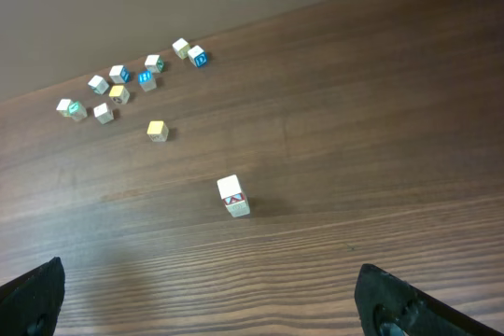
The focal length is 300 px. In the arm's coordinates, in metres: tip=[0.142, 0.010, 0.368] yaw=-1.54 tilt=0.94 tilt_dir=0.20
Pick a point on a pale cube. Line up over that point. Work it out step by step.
Pale cube: at (234, 199)
Where the gripper would land: (275, 318)
Gap right in the image ≈ -0.039 m
Gap up in the image ≈ 0.153 m
Image right, in the arm's axes = (cos(yaw), sin(yaw)) = (cos(-1.54), sin(-1.54)) = (0.031, -1.000)
Image up, in the arm's axes = (-sin(yaw), cos(yaw)) = (1.000, 0.031)
Move = gap right × image right + gap up × image up = -0.039 × (0.031, -1.000) + 0.153 × (1.000, 0.031) = (0.152, 0.044) m
New position = tip + move = (0.142, 0.010) + (0.152, 0.044) = (0.294, 0.054) m
Length of the move = √(0.152² + 0.044²) = 0.158 m
Lined up before moving (within 0.02 m)? 0.158 ≥ 0.02, so no
